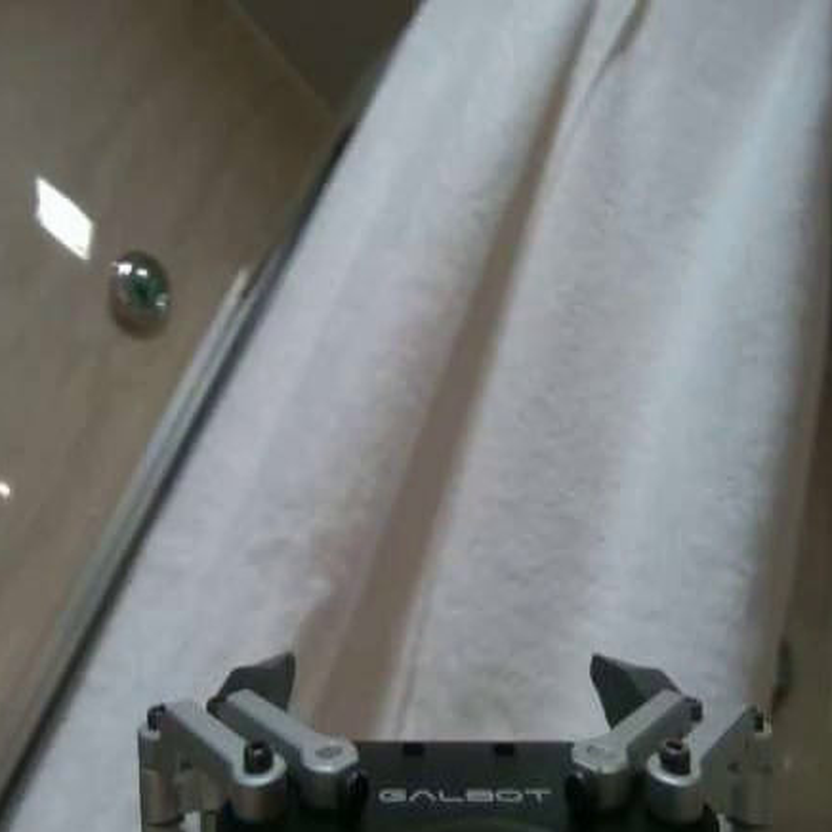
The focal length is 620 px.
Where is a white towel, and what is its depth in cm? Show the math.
Position in the image: (502, 449)
Edges: (239, 371), (778, 638)
Span in pixels = √((778 − 239)² + (638 − 371)²) = 602 px
Physical span ≈ 32.4 cm
Depth = focal length × physical span / span in pixels = 620 × 32.4 / 602 = 33.4 cm
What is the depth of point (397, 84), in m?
0.519
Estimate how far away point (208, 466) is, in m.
0.374
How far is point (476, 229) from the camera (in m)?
0.345
